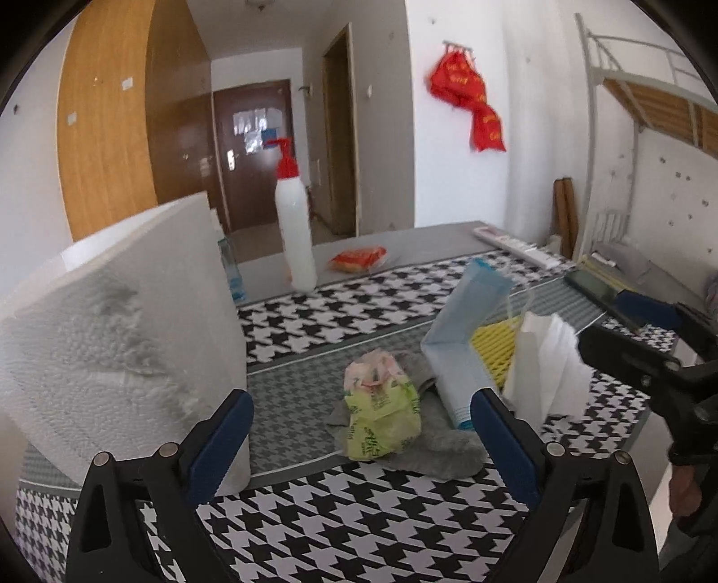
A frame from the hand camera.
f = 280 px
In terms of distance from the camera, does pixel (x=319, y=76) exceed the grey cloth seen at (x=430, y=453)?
yes
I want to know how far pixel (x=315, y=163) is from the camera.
2.94 m
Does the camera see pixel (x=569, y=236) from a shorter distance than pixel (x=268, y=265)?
no
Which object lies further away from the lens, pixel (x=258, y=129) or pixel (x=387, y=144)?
pixel (x=258, y=129)
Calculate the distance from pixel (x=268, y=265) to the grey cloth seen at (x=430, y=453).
0.39 m
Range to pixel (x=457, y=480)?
0.15 m
